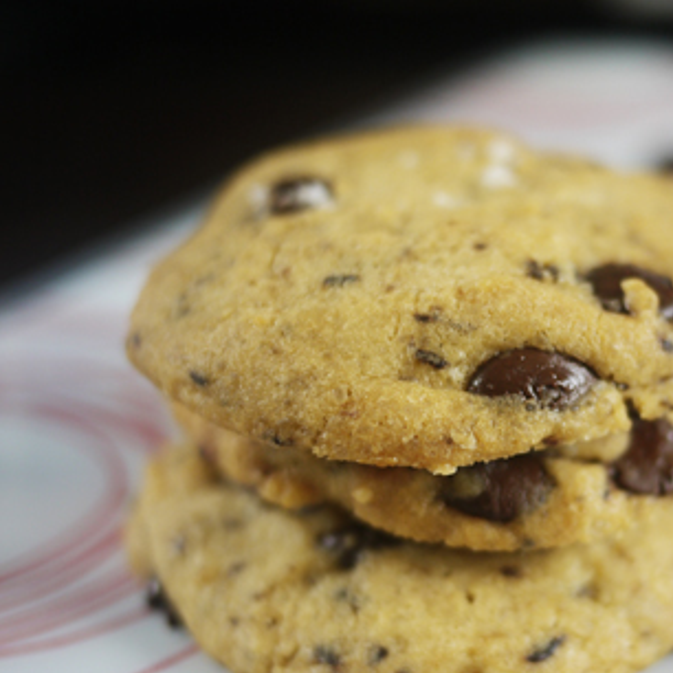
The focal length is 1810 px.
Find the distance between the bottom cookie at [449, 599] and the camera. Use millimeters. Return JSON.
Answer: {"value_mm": 195}
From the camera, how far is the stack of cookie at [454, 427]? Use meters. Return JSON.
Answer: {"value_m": 0.182}
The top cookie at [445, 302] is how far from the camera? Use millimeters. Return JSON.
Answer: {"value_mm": 188}
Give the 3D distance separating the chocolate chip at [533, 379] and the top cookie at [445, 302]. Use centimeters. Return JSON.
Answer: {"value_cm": 1.3}
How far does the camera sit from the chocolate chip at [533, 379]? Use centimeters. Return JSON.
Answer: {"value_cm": 18.3}
